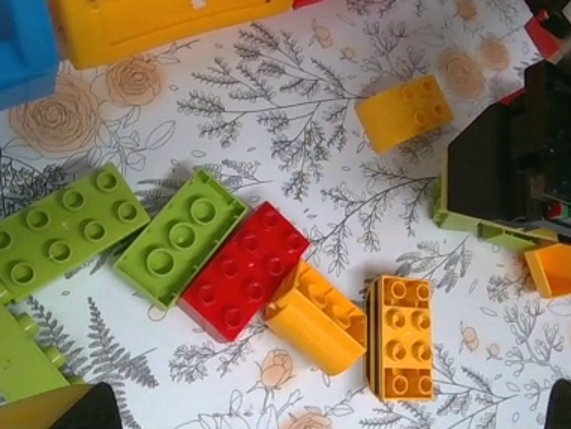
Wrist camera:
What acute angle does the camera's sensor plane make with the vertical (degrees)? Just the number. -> 63
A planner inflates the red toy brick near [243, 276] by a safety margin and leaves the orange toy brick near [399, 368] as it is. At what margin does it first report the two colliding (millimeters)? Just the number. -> 45
